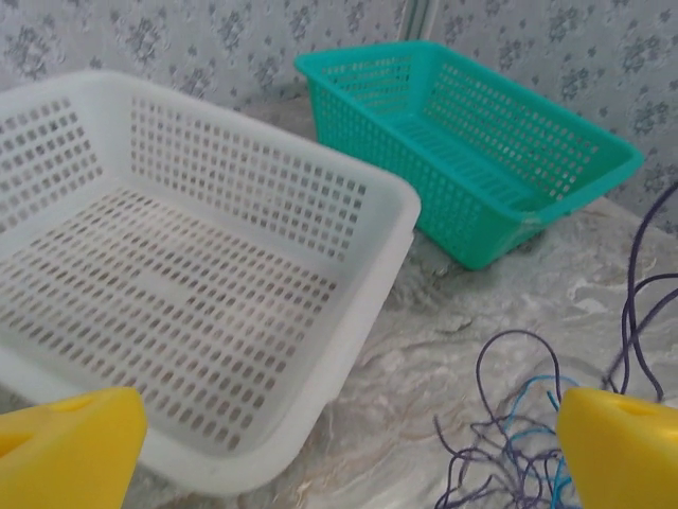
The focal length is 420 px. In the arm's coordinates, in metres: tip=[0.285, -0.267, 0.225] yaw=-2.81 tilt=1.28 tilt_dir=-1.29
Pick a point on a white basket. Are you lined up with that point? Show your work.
White basket: at (198, 257)
Where the gripper would land if lowered vertically: below the picture
Gap right in the picture: about -0.109 m
Gap up in the picture: about 0.233 m
Picture right, in the arm's axes = (cos(yaw), sin(yaw)) = (cos(-2.81), sin(-2.81)) = (-0.946, -0.326)
Picture up, in the arm's axes = (-sin(yaw), cos(yaw)) = (0.326, -0.946)
Move = gap right * picture right + gap up * picture up = -0.109 * (-0.946, -0.326) + 0.233 * (0.326, -0.946) = (0.179, -0.185) m
New position = tip + move = (0.285, -0.267) + (0.179, -0.185) = (0.464, -0.452) m
Length of the move = sqrt(0.179^2 + (-0.185)^2) = 0.257 m
Lined up (within 0.02 m)? 0.257 >= 0.02, so no
